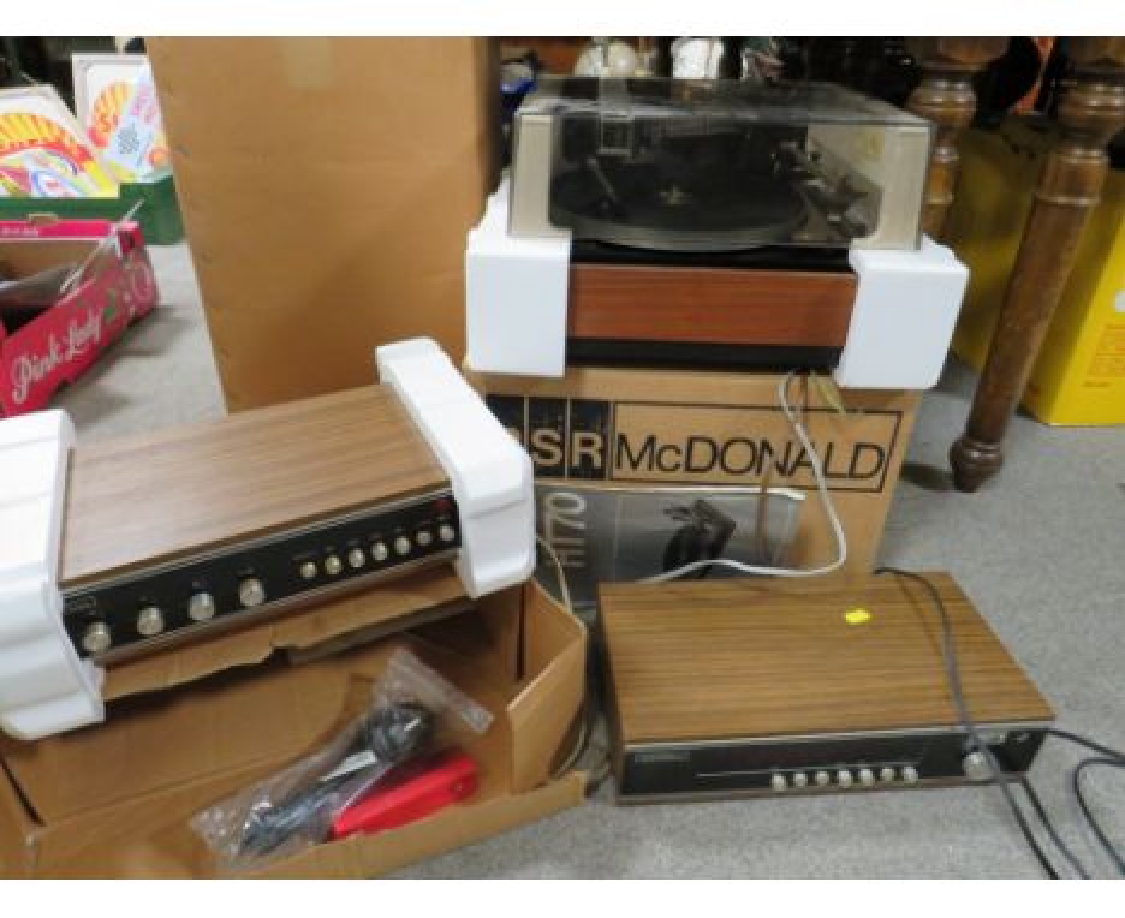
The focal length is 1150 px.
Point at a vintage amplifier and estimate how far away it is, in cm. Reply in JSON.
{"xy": [806, 690], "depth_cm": 105.2}
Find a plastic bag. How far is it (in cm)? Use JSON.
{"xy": [340, 767], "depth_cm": 104.0}
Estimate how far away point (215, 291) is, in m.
1.330
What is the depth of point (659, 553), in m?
1.264
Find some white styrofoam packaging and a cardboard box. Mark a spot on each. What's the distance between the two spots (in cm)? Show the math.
White styrofoam packaging: at (469, 465), depth ≈ 98.0 cm
Cardboard box: at (707, 445), depth ≈ 118.5 cm
Gap across the image ≈ 22.9 cm
Depth gap = 118.5 - 98.0 = 20.5 cm
Total distance = √(gap across the image² + depth gap²) = √(22.9² + 20.5²) = 30.7 cm
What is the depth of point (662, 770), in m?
1.029
